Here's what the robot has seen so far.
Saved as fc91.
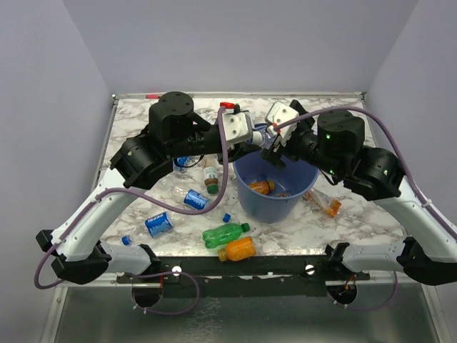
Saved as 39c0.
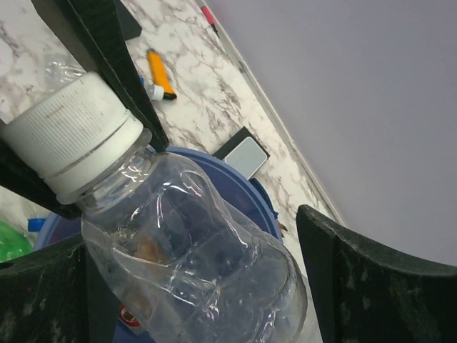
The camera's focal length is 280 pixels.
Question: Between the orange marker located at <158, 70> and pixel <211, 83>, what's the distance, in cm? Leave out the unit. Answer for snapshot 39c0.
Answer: 14.6

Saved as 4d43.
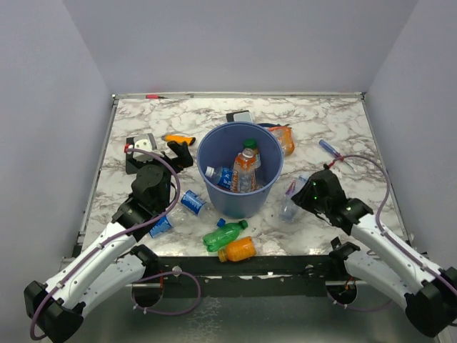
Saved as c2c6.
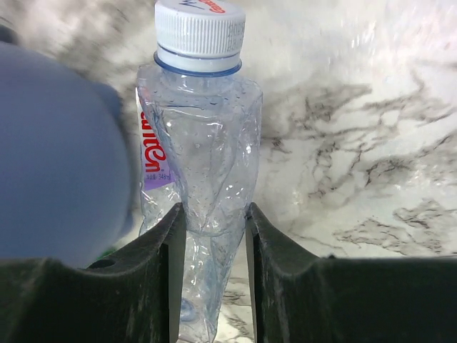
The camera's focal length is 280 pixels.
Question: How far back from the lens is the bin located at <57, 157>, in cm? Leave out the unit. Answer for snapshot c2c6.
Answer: 17.0

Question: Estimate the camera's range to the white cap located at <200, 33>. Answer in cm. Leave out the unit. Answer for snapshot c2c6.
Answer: 11.7

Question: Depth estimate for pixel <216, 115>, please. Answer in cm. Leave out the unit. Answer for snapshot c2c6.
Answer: 13.4

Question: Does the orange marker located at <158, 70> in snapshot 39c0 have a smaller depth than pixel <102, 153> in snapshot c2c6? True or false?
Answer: false

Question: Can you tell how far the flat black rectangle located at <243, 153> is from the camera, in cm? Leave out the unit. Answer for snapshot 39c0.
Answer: 63.2

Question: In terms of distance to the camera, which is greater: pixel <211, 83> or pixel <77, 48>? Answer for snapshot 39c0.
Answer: pixel <211, 83>

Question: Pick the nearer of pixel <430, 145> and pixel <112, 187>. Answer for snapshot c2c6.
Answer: pixel <430, 145>

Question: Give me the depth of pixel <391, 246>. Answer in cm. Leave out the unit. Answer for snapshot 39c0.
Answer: 72.4

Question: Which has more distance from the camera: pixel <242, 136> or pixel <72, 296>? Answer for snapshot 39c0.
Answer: pixel <242, 136>

